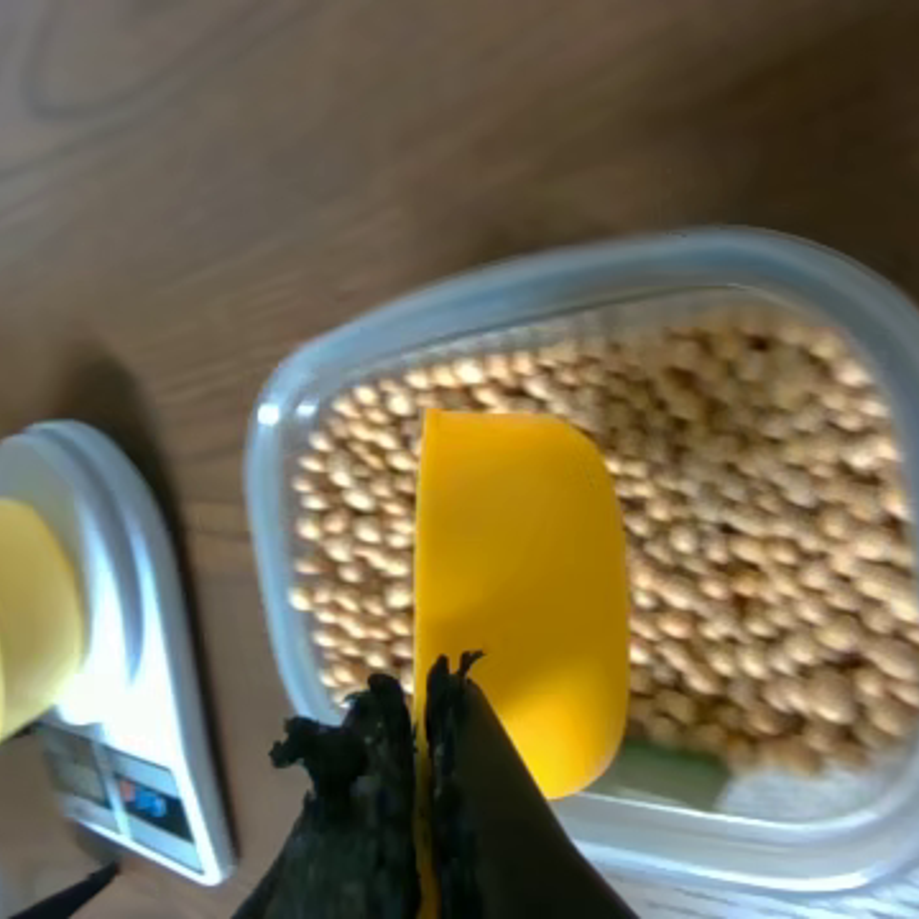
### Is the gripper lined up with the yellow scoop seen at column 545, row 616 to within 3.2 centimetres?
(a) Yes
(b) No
a

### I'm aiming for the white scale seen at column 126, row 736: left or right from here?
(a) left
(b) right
a

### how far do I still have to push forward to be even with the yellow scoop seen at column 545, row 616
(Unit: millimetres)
24 millimetres

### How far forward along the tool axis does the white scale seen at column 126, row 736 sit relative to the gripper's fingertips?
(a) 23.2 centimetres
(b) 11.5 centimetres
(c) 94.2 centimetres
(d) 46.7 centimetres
a

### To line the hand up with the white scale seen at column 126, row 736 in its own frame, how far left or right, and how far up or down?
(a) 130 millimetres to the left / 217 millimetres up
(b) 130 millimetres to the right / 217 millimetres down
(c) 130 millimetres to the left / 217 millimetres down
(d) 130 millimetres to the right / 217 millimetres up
c

